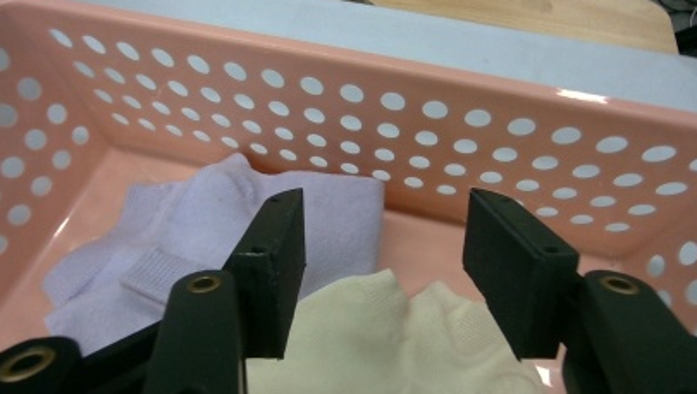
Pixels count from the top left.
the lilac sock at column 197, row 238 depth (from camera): 142mm
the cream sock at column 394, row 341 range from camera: 138mm
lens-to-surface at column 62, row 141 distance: 175mm
